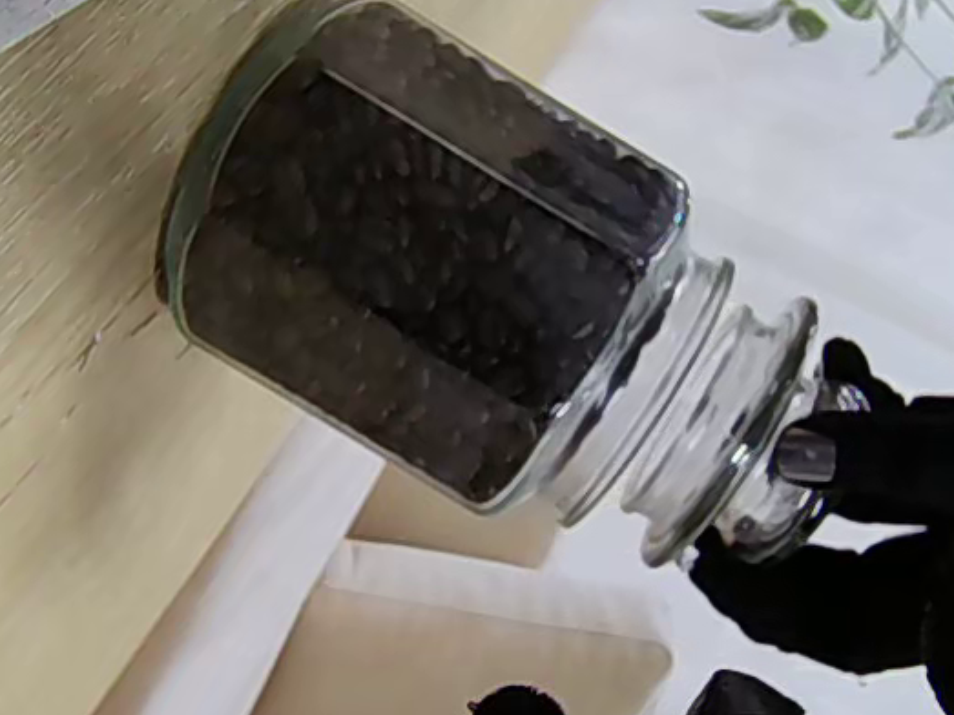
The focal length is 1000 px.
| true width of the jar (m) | 0.11 |
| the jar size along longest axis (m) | 0.17 |
